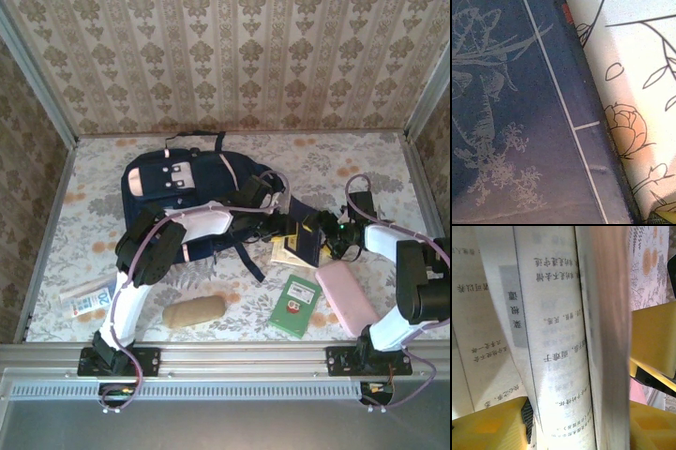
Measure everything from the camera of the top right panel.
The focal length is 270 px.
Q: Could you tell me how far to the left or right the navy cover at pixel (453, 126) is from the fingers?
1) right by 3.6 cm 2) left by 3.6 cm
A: 2
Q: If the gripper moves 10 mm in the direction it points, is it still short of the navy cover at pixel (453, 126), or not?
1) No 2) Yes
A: 2
